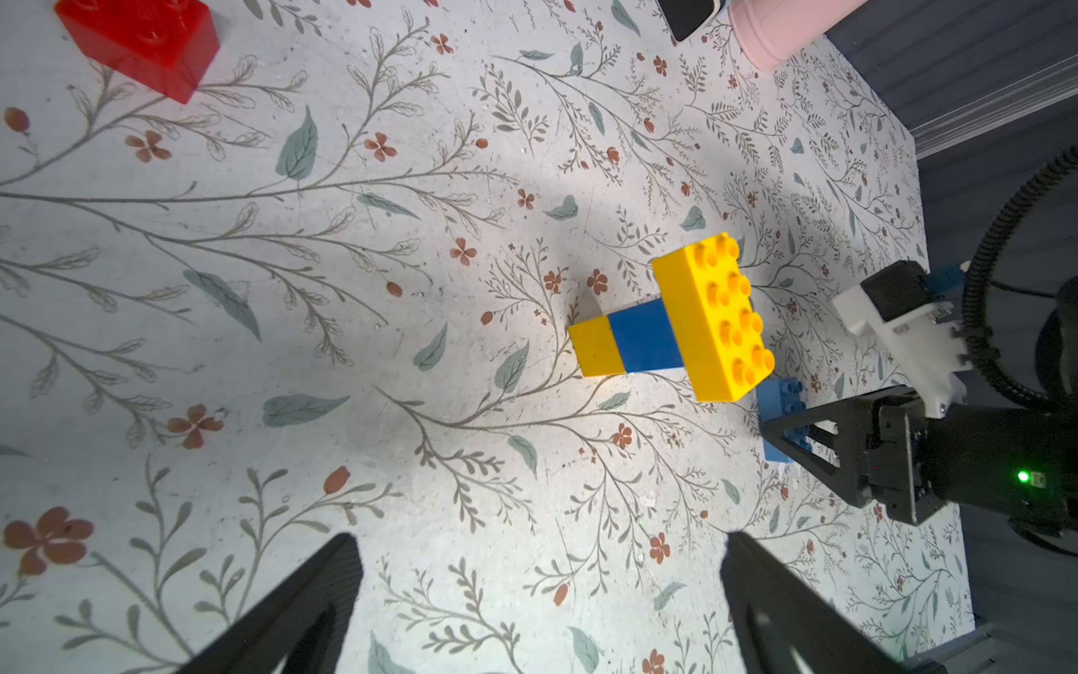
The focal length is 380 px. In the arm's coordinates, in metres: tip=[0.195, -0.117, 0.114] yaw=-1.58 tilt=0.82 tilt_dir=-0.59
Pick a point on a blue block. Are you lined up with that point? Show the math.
Blue block: pixel (642, 328)
Spot straight below the gripper: (429, 486)
Error right in the image ≈ 0.082 m
Error up in the image ≈ 0.070 m
Image right, in the arm's axes = (cos(yaw), sin(yaw)) = (cos(-1.58), sin(-1.58)) = (-0.009, -1.000)
Image up, in the arm's axes = (-sin(yaw), cos(yaw)) = (1.000, -0.009)
Move = error right × image right + error up × image up = 0.082 × (-0.009, -1.000) + 0.070 × (1.000, -0.009) = (0.069, -0.083) m
New position = tip + move = (0.195, -0.117) + (0.069, -0.083) = (0.264, -0.200) m
Distance to move = √(0.069² + (-0.083)²) = 0.108 m
Lined up (within 0.02 m)? 0.108 ≥ 0.02, so no
